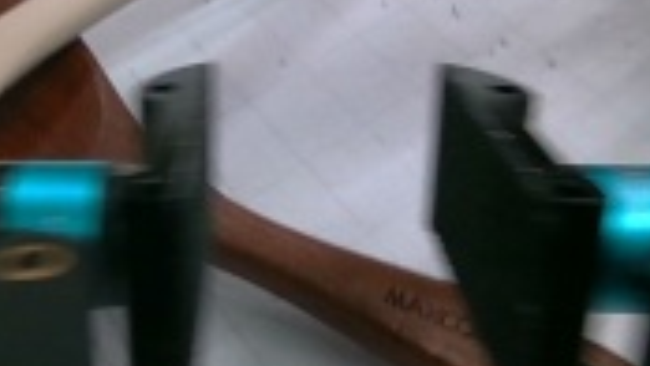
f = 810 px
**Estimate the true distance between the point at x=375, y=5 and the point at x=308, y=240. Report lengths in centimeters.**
roughly 9.2 cm

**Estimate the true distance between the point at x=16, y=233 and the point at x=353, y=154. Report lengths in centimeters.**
roughly 13.7 cm

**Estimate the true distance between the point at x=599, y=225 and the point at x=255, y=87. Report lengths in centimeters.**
roughly 14.1 cm

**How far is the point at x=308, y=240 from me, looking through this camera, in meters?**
roughly 0.171 m

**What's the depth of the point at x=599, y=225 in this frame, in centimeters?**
roughly 8.2 cm

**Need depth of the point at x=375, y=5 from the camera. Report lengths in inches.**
roughly 9.2 in

